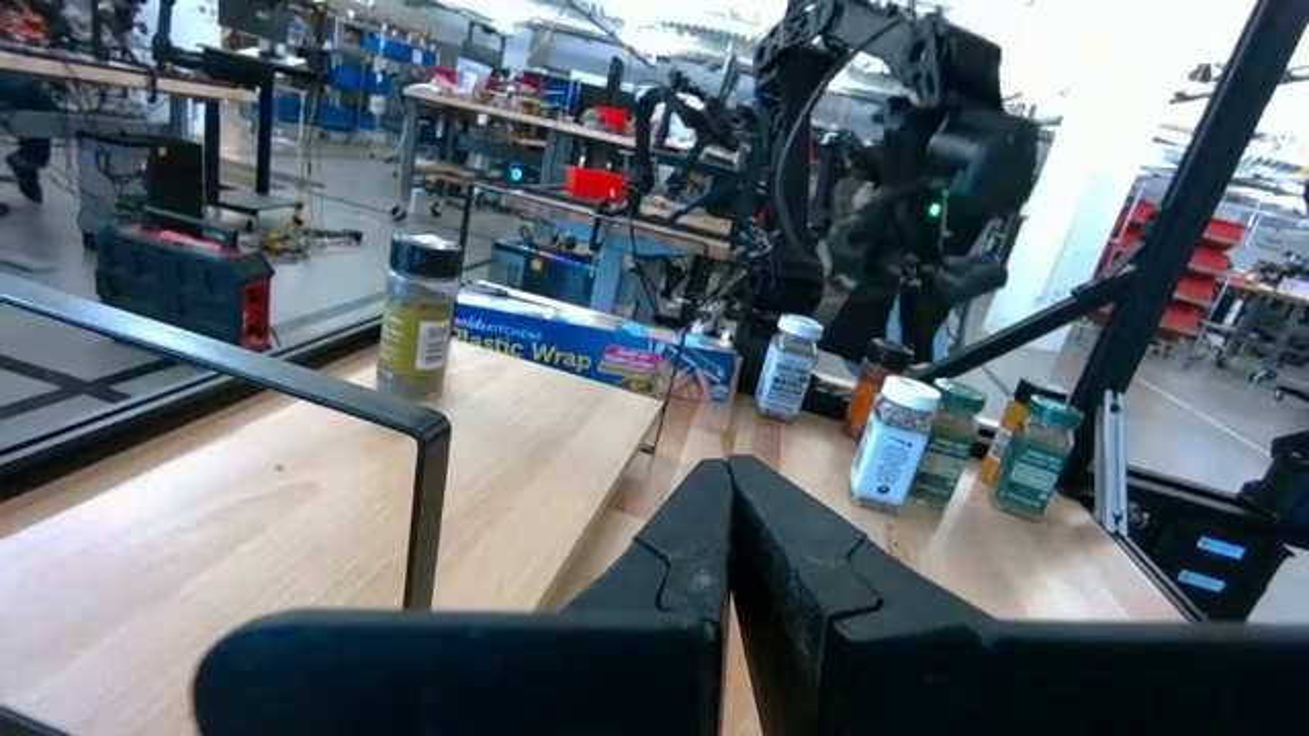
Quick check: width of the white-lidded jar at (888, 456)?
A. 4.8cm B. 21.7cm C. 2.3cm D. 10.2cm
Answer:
A
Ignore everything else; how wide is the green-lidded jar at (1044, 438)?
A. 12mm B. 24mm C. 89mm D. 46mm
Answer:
D
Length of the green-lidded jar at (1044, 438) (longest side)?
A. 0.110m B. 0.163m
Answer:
A
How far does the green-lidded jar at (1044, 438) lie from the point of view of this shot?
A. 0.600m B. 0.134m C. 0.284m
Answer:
A
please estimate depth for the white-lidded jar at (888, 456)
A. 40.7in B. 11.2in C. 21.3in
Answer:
C
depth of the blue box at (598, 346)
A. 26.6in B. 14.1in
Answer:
A
